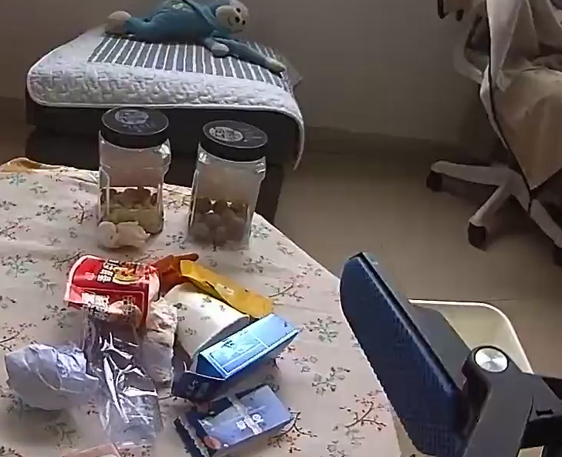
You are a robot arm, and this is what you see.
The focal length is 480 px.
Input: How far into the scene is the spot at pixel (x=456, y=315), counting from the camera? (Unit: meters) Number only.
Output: 0.686
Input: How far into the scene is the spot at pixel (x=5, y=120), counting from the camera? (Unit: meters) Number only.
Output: 1.386
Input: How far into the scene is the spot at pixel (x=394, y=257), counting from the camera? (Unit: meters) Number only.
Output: 1.238
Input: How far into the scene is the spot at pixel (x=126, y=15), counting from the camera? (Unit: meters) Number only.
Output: 1.063
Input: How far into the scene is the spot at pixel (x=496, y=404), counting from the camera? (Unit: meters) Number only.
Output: 0.074
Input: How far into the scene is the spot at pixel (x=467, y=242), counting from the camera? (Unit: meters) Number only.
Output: 1.359
